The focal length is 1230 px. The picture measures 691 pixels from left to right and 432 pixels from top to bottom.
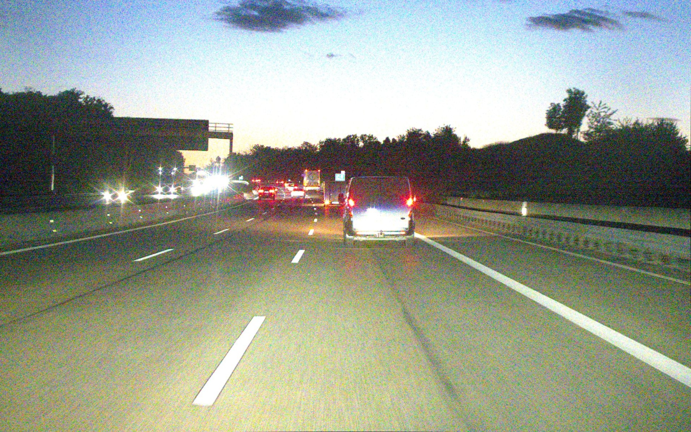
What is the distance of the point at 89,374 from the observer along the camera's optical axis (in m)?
10.5

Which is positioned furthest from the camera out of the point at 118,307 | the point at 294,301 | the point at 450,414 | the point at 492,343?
the point at 294,301

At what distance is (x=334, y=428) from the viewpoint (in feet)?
26.6

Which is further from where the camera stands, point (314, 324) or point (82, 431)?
point (314, 324)

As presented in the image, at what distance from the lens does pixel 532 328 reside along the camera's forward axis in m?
14.1

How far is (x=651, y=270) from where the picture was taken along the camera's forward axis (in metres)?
23.4

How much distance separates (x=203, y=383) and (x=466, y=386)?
7.12 feet

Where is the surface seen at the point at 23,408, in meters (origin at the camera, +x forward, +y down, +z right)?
(8.79, 1.39, -2.28)

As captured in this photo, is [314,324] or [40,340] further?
[314,324]

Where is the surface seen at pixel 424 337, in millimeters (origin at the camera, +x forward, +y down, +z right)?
(13321, 1347, 877)

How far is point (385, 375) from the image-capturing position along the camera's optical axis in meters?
10.6

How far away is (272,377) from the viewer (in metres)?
10.4

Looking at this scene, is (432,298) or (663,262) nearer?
(432,298)

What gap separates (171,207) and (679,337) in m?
55.2

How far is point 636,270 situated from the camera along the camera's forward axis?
2426 cm

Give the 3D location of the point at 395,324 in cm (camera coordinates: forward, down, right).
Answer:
(1466, 133, 62)

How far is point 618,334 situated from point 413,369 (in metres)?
3.59

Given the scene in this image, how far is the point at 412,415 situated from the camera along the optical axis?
341 inches

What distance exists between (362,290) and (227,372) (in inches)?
351

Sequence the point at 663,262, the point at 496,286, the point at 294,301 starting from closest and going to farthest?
the point at 294,301
the point at 496,286
the point at 663,262

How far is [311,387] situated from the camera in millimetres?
9817

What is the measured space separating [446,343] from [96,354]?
3539 millimetres

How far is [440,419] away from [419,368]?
247 centimetres
